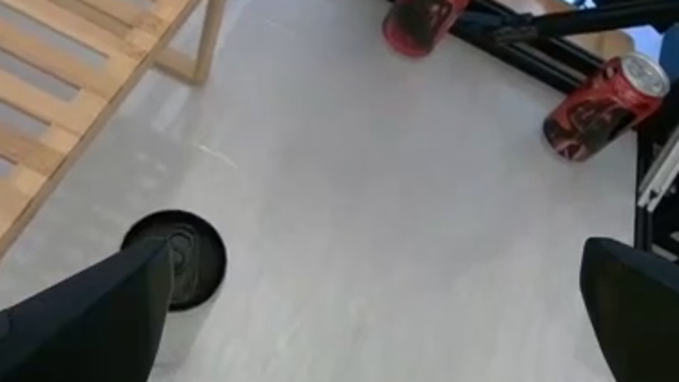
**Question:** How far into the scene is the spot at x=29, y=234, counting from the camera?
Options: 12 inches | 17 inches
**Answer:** 17 inches

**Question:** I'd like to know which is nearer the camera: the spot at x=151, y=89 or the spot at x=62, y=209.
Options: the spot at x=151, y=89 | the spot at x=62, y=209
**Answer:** the spot at x=62, y=209

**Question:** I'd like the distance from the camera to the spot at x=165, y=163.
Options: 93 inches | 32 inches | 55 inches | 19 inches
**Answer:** 19 inches

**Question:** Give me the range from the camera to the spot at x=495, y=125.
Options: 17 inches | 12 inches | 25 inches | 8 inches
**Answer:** 25 inches

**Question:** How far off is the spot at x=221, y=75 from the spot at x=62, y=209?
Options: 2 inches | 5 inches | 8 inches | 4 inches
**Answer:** 8 inches

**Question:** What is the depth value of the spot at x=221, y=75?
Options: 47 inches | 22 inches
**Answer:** 22 inches

